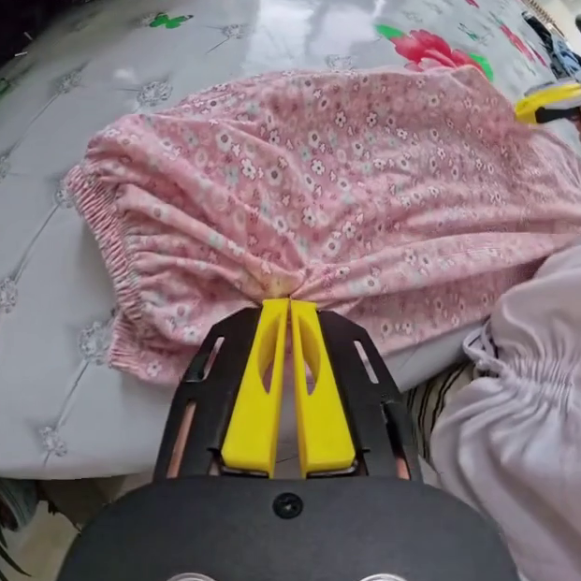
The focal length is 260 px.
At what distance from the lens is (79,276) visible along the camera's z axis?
170mm

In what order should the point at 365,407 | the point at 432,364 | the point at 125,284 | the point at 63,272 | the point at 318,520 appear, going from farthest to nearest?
the point at 432,364 > the point at 63,272 > the point at 125,284 > the point at 365,407 > the point at 318,520

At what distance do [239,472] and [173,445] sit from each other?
0.020 meters

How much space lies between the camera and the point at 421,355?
0.218m

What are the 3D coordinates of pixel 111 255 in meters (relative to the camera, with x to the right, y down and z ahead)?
(-0.108, -0.022, 0.138)

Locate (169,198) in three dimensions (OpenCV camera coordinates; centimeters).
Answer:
(-7.2, -5.5, 14.3)

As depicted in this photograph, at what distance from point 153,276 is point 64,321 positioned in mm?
112

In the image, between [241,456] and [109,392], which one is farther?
[109,392]

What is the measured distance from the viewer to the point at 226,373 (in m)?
0.082

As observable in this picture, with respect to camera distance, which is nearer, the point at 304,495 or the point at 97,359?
the point at 304,495

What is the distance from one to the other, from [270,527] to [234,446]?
25 millimetres

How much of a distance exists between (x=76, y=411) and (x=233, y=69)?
1.101 ft

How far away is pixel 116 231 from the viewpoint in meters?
0.138

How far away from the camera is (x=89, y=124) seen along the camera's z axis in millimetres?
170

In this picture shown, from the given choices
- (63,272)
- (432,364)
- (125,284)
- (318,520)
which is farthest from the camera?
(432,364)

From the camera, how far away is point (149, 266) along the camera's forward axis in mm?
140

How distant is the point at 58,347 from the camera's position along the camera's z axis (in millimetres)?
163

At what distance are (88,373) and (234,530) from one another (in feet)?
0.652

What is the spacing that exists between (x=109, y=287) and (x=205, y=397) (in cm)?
15.7

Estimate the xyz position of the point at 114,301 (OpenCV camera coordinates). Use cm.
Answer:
(-13.6, 0.7, 17.6)

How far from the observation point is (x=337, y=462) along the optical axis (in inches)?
2.31

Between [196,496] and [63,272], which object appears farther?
[63,272]

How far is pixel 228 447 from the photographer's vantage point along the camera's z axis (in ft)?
0.200
